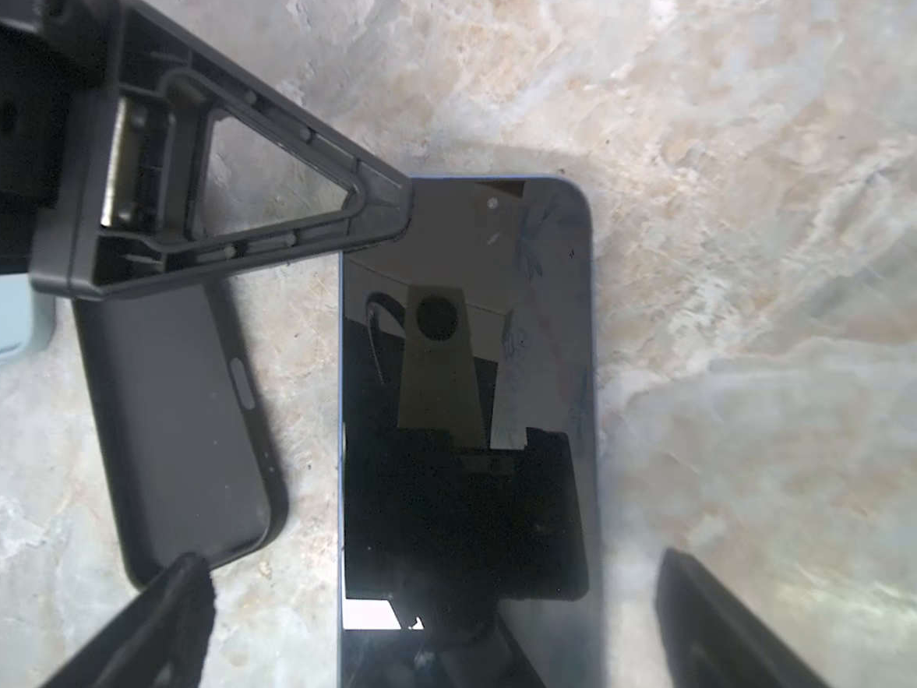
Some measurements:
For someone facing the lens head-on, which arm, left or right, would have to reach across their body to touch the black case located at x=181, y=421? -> Left.
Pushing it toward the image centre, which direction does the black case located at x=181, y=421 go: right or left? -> Right.
